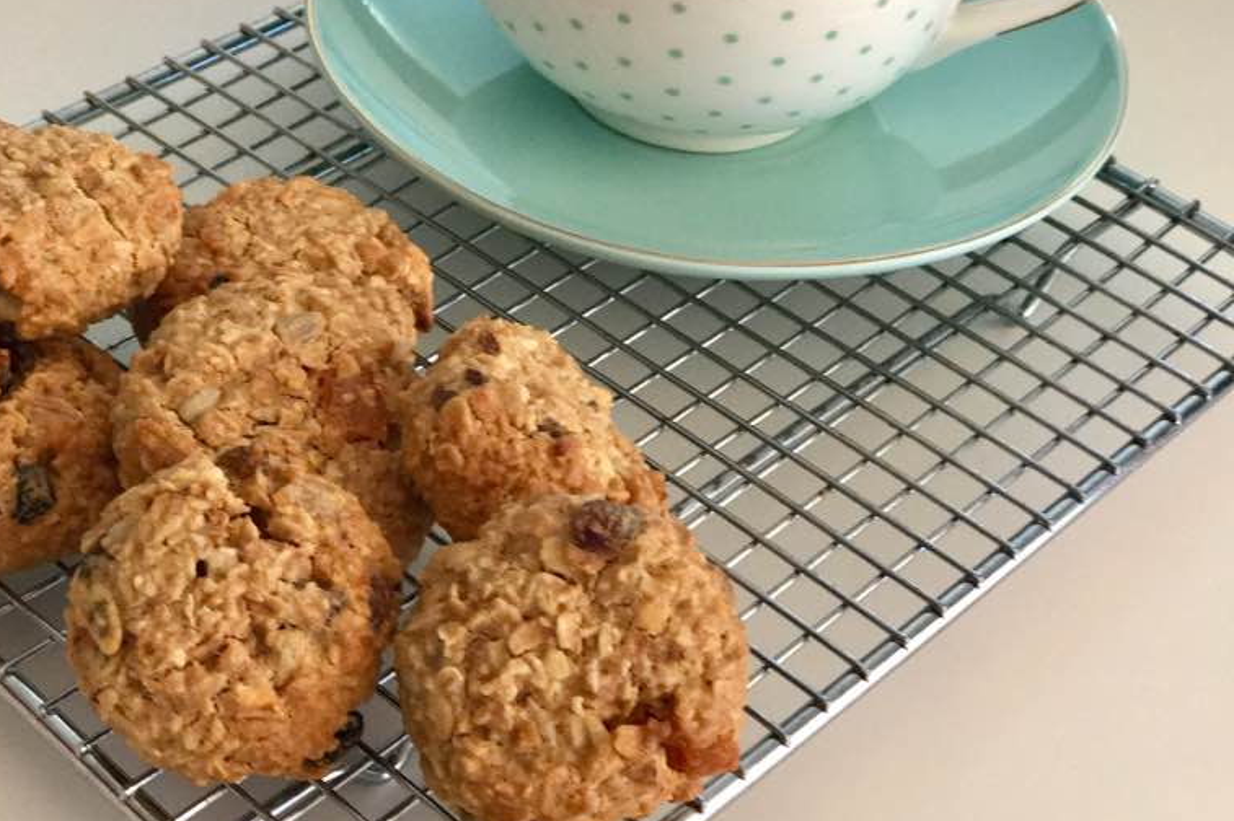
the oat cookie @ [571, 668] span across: 5.0 cm.
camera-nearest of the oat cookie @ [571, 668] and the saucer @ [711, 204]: The oat cookie.
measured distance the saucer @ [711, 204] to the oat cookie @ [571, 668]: 14.1 cm.
